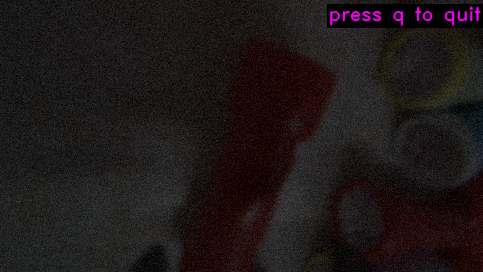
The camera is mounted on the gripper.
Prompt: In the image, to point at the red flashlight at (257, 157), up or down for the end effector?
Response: up

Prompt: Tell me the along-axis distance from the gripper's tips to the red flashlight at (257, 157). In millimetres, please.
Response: 30

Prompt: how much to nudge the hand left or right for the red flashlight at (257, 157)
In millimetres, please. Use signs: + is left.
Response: -5

